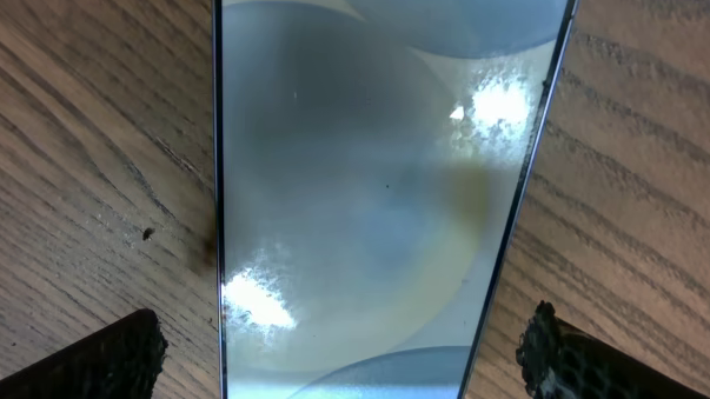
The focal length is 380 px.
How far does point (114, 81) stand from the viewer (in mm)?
90

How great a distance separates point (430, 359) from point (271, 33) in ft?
0.324

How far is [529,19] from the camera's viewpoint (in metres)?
0.086

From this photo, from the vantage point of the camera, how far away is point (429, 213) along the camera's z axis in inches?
3.90

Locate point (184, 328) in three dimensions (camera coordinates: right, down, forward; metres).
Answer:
(-0.053, 0.040, 0.117)

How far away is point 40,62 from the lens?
8.8 cm

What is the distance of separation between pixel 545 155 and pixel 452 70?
0.035 metres

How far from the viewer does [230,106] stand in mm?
90

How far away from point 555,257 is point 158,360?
0.111 metres

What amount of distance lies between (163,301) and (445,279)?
83 mm

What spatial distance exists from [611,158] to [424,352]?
2.92 inches

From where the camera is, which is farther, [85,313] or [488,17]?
[85,313]

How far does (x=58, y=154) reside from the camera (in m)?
0.096

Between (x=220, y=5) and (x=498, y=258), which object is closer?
(x=220, y=5)

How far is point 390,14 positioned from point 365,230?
0.051 metres

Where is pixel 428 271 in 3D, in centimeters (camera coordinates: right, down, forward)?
(2.0, 2.0, 10.4)

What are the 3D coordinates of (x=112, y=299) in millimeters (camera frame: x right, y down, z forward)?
(-72, 30, 113)

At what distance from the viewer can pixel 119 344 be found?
78mm

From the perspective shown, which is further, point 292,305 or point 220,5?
point 292,305

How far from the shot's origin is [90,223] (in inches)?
4.07

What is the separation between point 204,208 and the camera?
0.337 ft
